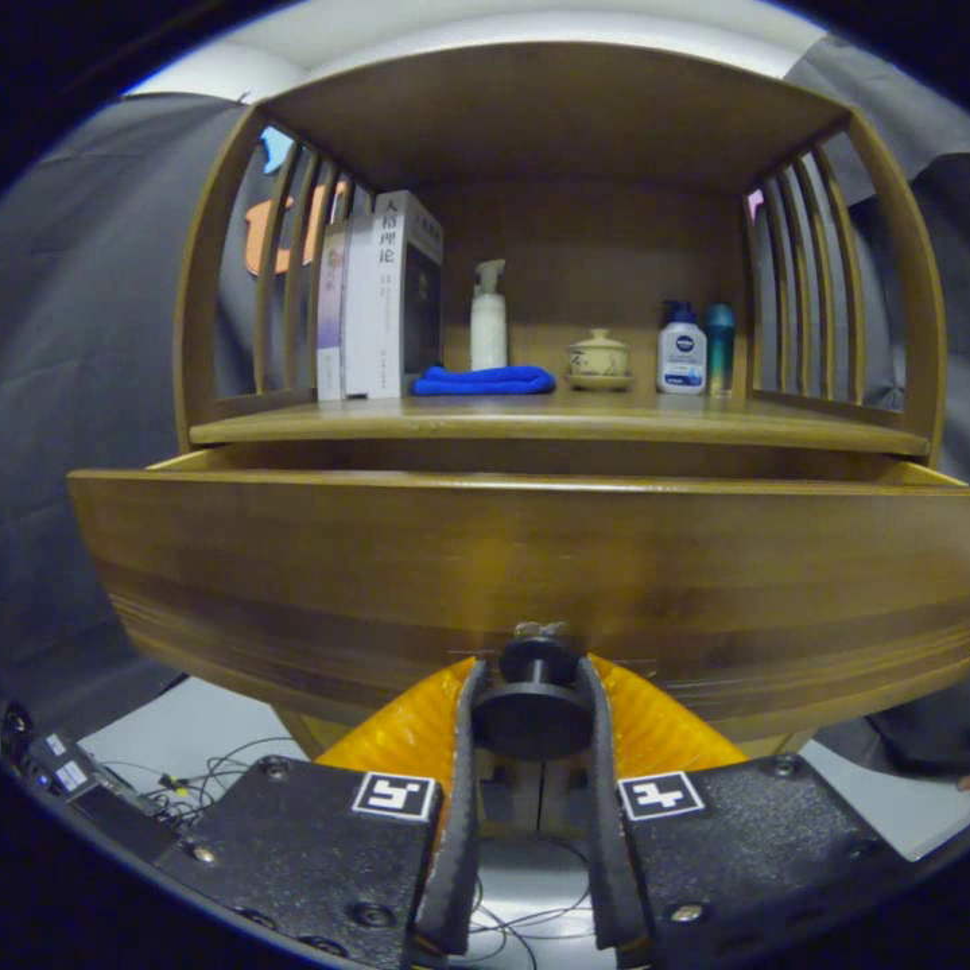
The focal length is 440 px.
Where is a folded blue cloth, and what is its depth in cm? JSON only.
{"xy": [482, 381], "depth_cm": 42.5}
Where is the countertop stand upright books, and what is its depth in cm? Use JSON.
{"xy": [379, 297], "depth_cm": 38.2}
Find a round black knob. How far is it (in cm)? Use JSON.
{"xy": [534, 701], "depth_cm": 10.3}
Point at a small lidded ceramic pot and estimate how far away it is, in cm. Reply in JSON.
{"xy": [597, 359], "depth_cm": 47.5}
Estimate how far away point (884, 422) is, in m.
0.260
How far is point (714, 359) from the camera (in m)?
0.520
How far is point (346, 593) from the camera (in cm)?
14.1
